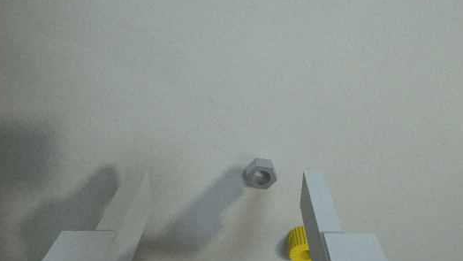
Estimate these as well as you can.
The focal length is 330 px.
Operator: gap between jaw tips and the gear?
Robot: 0.118 m
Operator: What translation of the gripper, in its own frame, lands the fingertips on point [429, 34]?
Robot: 0.119 m to the right, 0.062 m up and 0.065 m forward
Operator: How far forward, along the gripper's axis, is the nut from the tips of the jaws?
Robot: 0.062 m
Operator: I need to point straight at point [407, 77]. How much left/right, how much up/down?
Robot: 0.112 m to the right and 0.035 m up
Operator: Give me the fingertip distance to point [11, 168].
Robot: 0.179 m
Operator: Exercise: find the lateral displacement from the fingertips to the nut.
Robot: 0.021 m to the right
